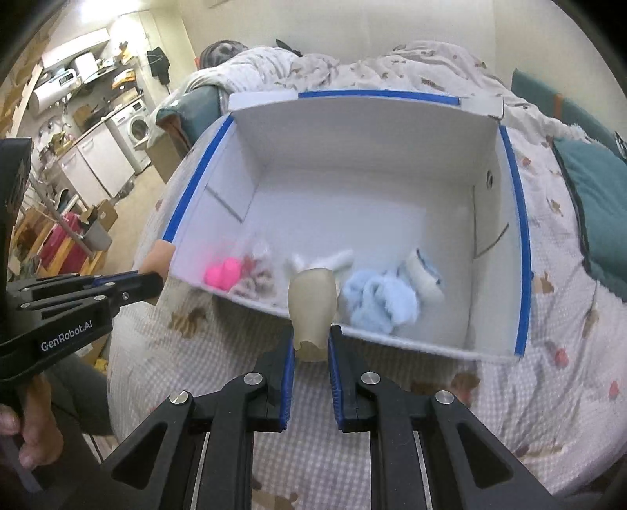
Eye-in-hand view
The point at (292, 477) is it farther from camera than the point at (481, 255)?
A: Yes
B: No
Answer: B
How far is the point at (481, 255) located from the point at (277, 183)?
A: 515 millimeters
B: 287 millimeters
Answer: B
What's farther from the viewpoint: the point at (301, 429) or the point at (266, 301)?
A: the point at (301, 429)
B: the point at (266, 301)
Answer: B
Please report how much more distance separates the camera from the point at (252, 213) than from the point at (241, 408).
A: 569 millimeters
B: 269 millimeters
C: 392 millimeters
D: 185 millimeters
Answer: B
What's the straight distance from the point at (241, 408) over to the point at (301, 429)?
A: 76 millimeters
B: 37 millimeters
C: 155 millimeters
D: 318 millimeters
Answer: C
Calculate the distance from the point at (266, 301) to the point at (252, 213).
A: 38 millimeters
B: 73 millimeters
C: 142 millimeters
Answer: C
